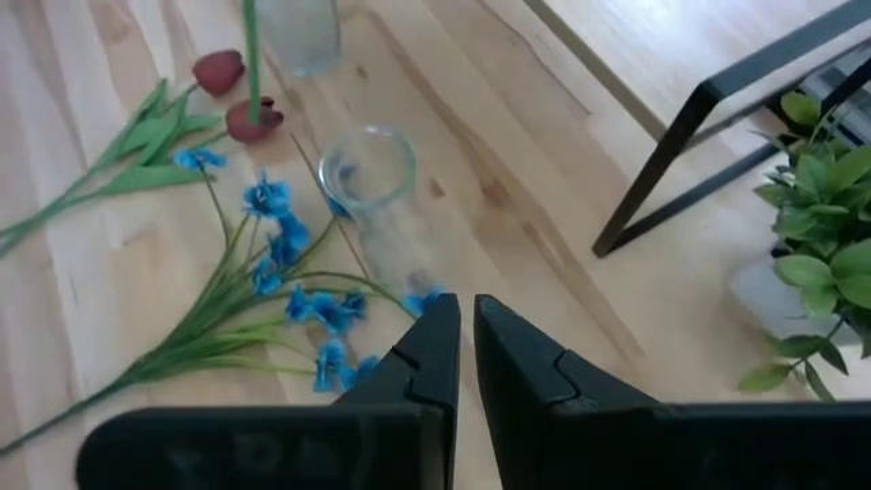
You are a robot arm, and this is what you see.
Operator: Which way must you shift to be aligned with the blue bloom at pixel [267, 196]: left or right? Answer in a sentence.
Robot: With respect to the fingers, the blue bloom at pixel [267, 196] is located on the left.
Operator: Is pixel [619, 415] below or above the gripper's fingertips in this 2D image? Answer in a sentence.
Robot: In the 2D image, pixel [619, 415] is below the gripper's fingertips.
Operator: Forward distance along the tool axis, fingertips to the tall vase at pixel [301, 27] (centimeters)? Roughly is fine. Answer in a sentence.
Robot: Ignoring sideways offset, the tall vase at pixel [301, 27] is ahead of the fingertips along the tool axis by 30 cm.
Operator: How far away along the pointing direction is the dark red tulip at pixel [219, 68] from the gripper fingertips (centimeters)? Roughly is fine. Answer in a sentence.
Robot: The axial distance from the jaws to the dark red tulip at pixel [219, 68] is 33 cm.
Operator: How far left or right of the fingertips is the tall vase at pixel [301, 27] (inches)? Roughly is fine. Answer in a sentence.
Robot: The sideways correction needed to align the end effector with the tall vase at pixel [301, 27] is 5 in left.
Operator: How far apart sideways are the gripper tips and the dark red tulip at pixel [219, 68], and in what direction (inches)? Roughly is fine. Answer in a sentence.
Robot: Relative to the jaws, the side-to-side position of the dark red tulip at pixel [219, 68] is 8 in left.
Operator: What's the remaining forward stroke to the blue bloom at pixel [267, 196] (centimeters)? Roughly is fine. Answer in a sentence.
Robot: Projected onto the approach axis, the distance from the fingertips to the blue bloom at pixel [267, 196] comes to 21 cm.
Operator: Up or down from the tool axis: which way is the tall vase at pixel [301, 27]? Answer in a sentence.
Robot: In the end effector's frame, the vertical direction toward the tall vase at pixel [301, 27] is up.
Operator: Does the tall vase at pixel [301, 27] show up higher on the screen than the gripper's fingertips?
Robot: Yes.
